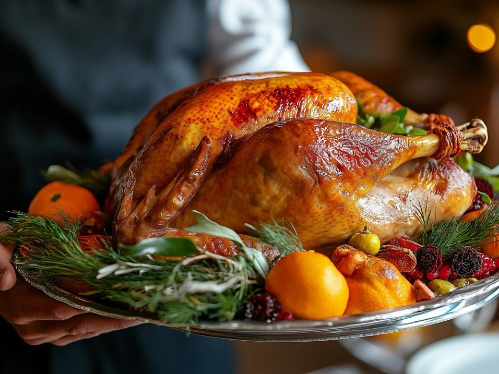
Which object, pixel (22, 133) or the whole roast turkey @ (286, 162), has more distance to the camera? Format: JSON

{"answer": "pixel (22, 133)"}

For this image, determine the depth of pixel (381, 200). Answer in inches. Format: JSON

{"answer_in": 33.9}

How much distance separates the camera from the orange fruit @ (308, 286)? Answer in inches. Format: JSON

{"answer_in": 28.8}

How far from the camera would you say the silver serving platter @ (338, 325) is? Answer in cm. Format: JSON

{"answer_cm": 71.9}

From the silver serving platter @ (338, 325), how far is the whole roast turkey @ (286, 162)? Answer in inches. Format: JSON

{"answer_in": 6.6}

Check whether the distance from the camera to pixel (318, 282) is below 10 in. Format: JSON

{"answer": false}

